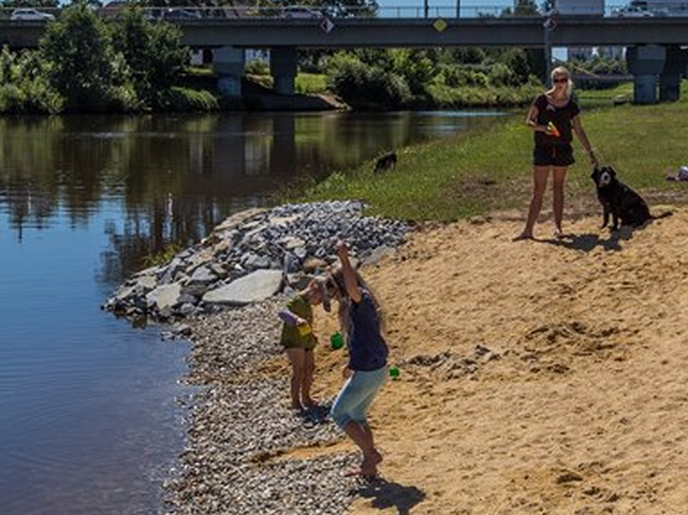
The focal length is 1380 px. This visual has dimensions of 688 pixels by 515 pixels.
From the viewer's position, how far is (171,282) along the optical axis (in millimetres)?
21472

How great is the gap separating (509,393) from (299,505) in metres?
2.90

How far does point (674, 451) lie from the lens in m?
10.3

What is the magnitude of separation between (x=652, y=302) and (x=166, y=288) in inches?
340

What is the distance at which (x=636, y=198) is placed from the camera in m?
18.1

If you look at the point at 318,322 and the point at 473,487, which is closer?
the point at 473,487

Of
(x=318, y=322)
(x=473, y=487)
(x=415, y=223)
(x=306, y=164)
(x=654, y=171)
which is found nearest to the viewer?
(x=473, y=487)

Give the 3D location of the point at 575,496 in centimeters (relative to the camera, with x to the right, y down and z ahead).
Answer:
(163, 168, 968)

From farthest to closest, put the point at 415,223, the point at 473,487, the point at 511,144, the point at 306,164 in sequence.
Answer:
the point at 306,164 > the point at 511,144 > the point at 415,223 > the point at 473,487

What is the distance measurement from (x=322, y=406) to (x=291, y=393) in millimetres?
421

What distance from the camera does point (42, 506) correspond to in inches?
461

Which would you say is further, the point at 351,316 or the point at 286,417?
the point at 286,417

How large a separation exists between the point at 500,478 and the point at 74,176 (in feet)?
110

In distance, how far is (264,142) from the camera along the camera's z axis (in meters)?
61.0

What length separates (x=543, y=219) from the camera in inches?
779

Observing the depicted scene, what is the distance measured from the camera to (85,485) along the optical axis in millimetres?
12268

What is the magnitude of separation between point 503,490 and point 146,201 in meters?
25.7

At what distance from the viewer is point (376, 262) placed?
1970cm

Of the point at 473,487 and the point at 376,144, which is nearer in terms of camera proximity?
the point at 473,487

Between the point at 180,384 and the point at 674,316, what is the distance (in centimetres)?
566

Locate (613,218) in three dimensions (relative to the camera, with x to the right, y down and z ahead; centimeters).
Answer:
(354, -52, 1802)

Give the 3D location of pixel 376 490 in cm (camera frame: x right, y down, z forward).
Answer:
(25, 182, 1078)

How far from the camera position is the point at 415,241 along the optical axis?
2021 centimetres
